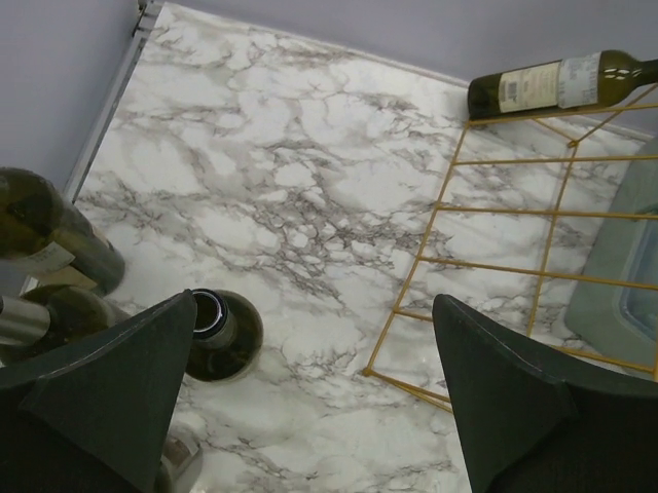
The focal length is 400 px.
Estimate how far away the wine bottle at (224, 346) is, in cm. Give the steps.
Physical size: about 6.7 cm
Endpoints: (222, 379), (229, 292)
Size in pixels = sqrt((229 - 222)^2 + (379 - 292)^2) = 87 px
Distance = focal length * physical size / size in pixels = 400 * 6.7 / 87 = 30.8 cm
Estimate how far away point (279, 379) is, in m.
0.49
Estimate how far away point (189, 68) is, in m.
0.60
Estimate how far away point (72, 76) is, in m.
0.52
